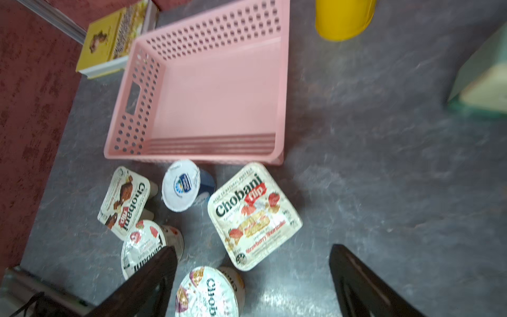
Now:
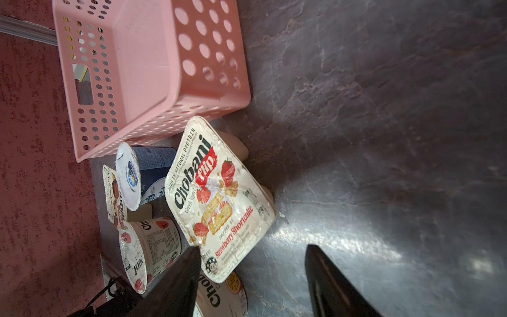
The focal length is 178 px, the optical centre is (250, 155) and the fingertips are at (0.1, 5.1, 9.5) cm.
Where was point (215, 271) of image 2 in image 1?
[244, 262]
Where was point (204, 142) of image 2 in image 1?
[257, 178]
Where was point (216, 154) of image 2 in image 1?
[266, 187]
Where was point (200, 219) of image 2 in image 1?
[237, 226]
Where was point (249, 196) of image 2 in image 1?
[285, 214]
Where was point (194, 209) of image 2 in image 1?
[233, 218]
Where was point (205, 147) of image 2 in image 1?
[257, 181]
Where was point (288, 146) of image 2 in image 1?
[300, 193]
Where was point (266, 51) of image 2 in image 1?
[296, 141]
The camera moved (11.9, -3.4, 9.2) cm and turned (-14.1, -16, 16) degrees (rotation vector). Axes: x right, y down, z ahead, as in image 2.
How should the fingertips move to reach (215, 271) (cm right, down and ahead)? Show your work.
In image 1: (244, 262)
Lens distortion: small
With the camera's turn undone = (244, 262) rotated by (14.1, 16, -16) degrees = (315, 204)
Shift in x = 315 - 215 = 100 px
Pixels from centre = 315 - 250 = 65 px
Depth = (focal length * move right - pixels from centre * move ahead) / shift = (178 * 11.9 - 65 * 9.2) / 100 = (2118.2 - 598) / 100 = 1520.2 / 100 = 15.2 cm
Right of the camera ≈ -3.0 cm
Down from the camera ≈ 9.3 cm
From the fingertips = (right, down, depth) - fingertips = (-3.0, 9.3, 15.2) - (0.1, 5.1, 9.5) = (-3.1, 4.2, 5.7) cm
Between the fingers? no
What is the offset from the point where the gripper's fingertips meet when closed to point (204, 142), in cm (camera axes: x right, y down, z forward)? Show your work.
In image 1: (257, 178)
Lens distortion: small
With the camera's turn undone = (257, 178) rotated by (14.1, 16, -16) degrees = (309, 124)
Shift in x = 309 - 204 = 105 px
Pixels from centre = 309 - 250 = 59 px
Depth = (focal length * move right - pixels from centre * move ahead) / shift = (178 * 11.9 - 59 * 9.2) / 105 = (2118.2 - 542.8) / 105 = 1575.4 / 105 = 15.0 cm
Right of the camera = (x - centre x) * depth / focal length = (204 - 250) * 15.0 / 178 = -3.9 cm
Down from the camera = (y - centre y) * depth / focal length = (142 - 155) * 15.0 / 178 = -1.1 cm
From the fingertips = (right, down, depth) - fingertips = (-3.9, -1.1, 15.0) - (0.1, 5.1, 9.5) = (-4.0, -6.2, 5.5) cm
Between the fingers? no
